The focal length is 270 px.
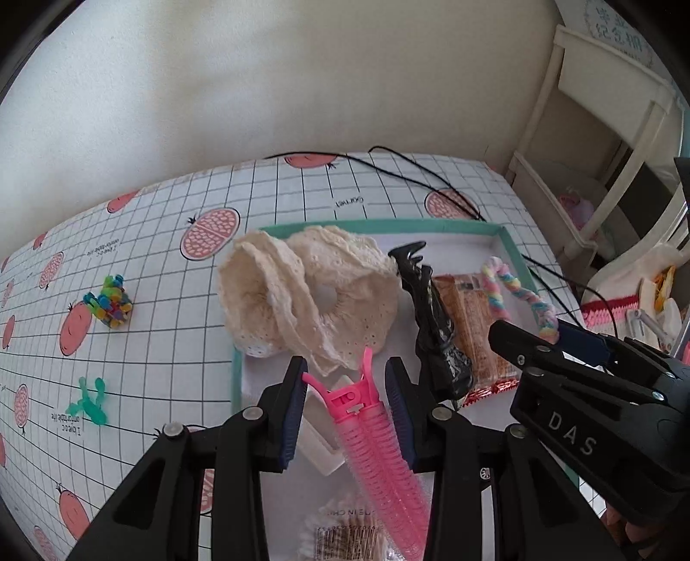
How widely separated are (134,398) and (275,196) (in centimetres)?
24.1

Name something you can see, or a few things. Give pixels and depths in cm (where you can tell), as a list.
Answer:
- cream lace scrunchie (311, 298)
- orange snack packet (475, 337): 16.3 cm
- small green clip (89, 401)
- pink hair clip (380, 445): 9.3 cm
- barcode (345, 535)
- pink fruit pictures (210, 234): 23.6 cm

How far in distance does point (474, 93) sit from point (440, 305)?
0.369m

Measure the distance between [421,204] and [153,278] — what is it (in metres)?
0.285

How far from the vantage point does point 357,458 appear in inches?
3.64

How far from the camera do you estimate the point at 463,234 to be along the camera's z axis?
0.223m

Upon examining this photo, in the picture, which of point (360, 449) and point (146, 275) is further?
point (146, 275)

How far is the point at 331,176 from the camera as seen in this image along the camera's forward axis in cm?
28.3

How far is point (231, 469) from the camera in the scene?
0.051 m

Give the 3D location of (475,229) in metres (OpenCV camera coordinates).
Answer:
(0.122, -0.062, 0.219)

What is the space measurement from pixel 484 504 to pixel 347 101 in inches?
18.34

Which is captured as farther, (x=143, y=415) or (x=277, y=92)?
(x=277, y=92)

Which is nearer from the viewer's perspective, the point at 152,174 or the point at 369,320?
the point at 369,320

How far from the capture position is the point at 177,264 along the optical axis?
0.715ft

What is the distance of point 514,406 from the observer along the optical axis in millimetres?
74

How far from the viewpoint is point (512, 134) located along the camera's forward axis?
1.084 feet

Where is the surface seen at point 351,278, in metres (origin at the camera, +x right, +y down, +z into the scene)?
(0.004, -0.010, 0.152)

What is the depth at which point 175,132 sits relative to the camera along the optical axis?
0.934 ft
